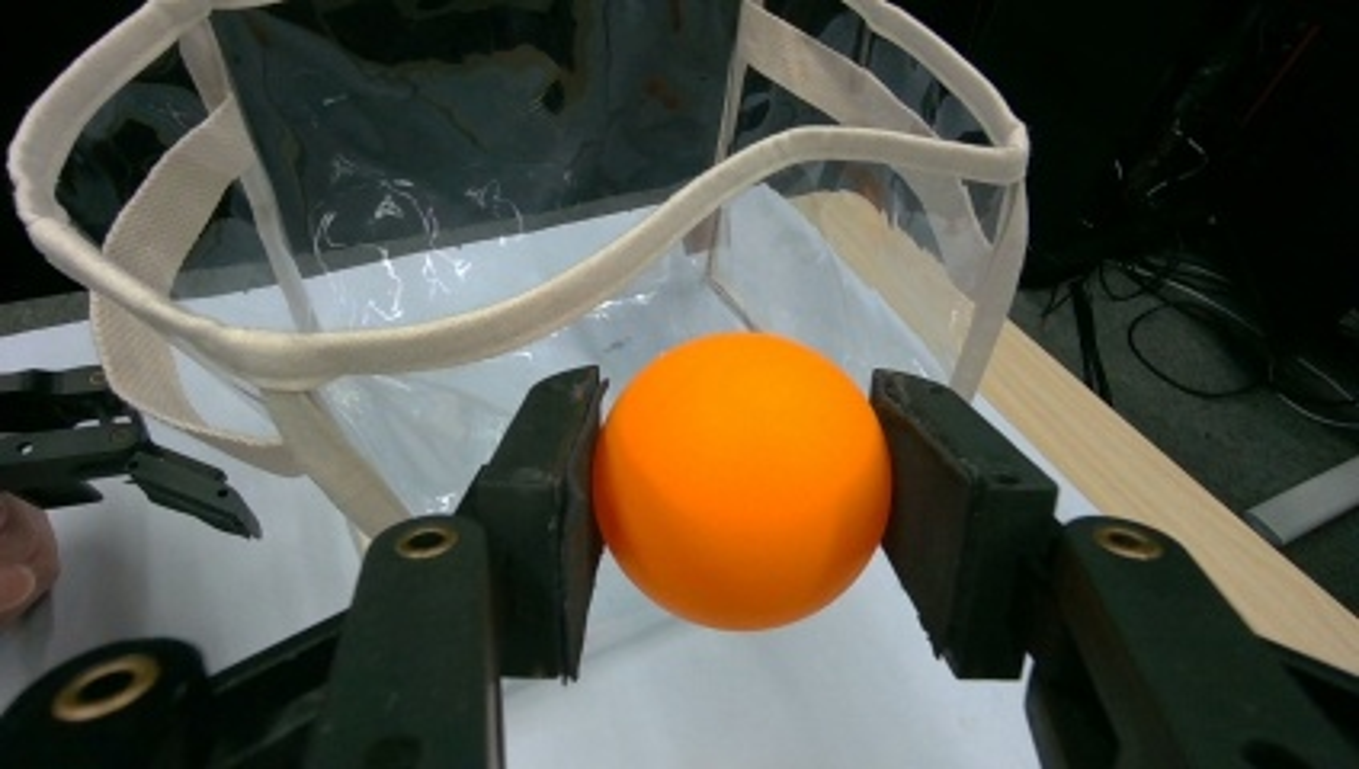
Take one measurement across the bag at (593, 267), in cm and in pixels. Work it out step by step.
Actual span ≈ 24.2 cm
Endpoints: (59, 267), (1017, 267)
Apparent span = 1017 - 59 = 958 px
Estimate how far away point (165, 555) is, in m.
0.298
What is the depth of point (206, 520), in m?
0.220
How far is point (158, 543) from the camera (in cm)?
30.1
